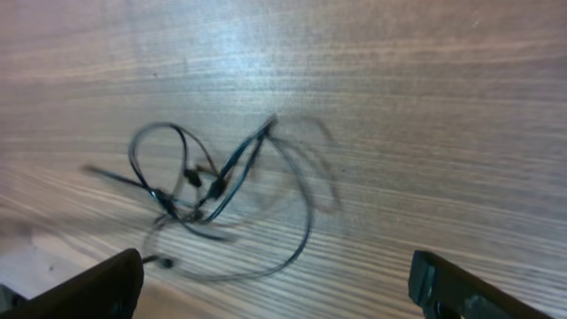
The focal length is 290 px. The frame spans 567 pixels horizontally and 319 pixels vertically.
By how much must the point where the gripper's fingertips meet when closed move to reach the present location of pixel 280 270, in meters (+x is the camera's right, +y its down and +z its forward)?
(0.000, 0.066, 0.163)

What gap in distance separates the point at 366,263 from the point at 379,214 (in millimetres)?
42

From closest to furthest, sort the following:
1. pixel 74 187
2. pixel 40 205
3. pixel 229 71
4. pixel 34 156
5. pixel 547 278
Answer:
pixel 547 278 → pixel 229 71 → pixel 74 187 → pixel 34 156 → pixel 40 205

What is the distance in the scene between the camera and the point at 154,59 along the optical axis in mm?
268

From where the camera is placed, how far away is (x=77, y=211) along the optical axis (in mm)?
397

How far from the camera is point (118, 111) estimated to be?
30.9 centimetres

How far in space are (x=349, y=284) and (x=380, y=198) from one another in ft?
0.261

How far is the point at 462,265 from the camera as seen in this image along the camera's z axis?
0.187m

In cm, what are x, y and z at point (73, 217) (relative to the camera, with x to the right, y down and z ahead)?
(-29.6, 8.4, 40.6)

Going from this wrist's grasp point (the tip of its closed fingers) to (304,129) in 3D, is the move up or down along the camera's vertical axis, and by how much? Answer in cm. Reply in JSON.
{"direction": "up", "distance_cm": 5.7}

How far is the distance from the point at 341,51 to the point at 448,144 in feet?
0.296

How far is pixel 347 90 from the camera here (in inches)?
7.69

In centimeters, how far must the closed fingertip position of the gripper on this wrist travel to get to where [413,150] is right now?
13.1

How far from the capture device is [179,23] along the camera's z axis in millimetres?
246

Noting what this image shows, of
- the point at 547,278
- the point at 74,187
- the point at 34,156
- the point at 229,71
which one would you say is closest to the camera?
the point at 547,278

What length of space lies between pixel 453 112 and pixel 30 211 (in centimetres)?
60.2

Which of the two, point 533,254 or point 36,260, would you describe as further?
point 36,260

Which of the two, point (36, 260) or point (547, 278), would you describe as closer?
point (547, 278)

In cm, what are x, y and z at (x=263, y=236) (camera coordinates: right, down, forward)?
(-1.5, 6.9, 25.7)

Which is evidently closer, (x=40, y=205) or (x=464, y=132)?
(x=464, y=132)

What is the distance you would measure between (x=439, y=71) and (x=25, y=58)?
47.5 cm

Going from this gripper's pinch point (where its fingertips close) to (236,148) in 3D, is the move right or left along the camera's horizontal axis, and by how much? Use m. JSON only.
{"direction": "left", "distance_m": 0.037}

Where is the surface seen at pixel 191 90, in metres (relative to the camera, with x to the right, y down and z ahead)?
(-0.079, -0.061, 0.256)

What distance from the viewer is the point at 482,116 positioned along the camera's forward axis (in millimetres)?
164

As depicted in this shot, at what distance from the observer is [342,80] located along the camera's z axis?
195mm

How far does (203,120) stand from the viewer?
0.847 feet

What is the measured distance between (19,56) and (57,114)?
0.096 meters
